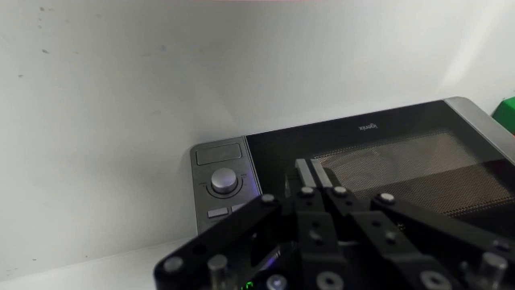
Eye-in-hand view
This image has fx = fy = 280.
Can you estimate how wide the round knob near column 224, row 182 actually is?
30 mm.
